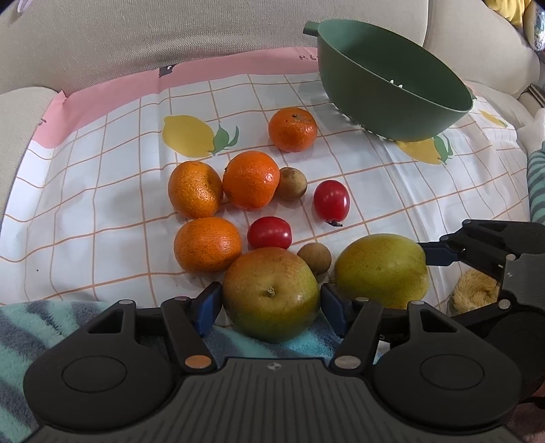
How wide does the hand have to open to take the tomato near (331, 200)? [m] ~0.032 m.
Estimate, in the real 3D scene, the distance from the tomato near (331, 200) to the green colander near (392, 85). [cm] ~11.1 cm.
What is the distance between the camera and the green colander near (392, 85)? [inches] ~6.6 in.
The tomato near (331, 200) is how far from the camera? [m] ~0.197 m.
